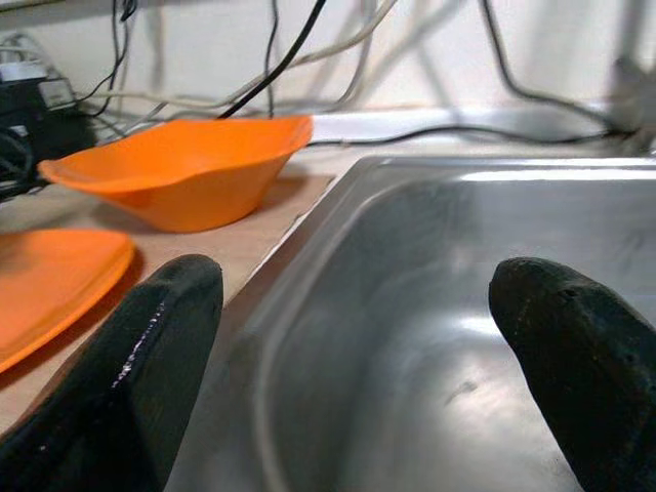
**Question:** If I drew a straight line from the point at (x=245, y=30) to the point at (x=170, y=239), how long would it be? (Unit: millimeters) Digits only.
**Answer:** 311

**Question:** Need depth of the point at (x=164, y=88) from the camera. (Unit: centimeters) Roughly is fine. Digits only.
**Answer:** 56

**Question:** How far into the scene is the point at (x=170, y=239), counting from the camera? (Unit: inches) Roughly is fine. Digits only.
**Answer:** 12

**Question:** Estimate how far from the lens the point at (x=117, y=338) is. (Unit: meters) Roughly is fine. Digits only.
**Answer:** 0.06

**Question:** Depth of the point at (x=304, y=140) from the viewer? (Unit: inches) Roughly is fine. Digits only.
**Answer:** 12

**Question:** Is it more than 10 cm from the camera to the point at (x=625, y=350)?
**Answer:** No.

